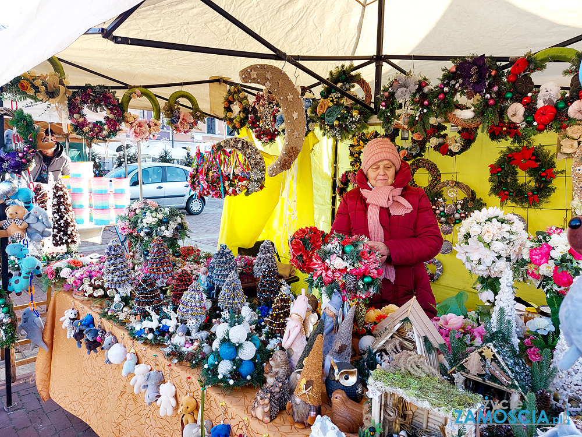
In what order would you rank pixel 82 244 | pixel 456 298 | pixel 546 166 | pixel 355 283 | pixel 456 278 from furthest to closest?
pixel 82 244
pixel 456 278
pixel 546 166
pixel 456 298
pixel 355 283

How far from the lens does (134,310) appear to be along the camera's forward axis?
7.91 feet

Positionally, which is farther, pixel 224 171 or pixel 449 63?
pixel 449 63

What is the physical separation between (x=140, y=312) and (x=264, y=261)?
0.93 meters

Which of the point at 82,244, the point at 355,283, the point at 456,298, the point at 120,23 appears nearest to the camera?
the point at 355,283

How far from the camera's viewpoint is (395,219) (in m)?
2.20

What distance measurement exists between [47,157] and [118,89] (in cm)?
101

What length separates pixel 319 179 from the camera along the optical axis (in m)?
5.43

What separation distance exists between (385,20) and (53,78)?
109 inches

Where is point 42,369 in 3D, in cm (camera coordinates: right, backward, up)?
(-223, -310, -135)

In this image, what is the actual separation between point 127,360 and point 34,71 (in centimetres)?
248

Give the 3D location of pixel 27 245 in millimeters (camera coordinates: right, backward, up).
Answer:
(-2675, -3502, -269)

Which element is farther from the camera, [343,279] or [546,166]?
[546,166]

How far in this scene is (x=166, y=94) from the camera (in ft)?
14.8

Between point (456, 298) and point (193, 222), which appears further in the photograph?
point (193, 222)

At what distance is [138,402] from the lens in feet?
6.99

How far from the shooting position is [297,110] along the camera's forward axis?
2709 millimetres

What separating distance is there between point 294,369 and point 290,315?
29cm

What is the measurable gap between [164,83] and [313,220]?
7.91ft

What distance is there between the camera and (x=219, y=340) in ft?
5.37

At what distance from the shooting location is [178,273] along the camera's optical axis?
100 inches

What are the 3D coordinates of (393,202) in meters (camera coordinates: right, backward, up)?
(0.65, -2.20, 0.10)

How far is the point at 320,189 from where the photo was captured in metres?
5.46
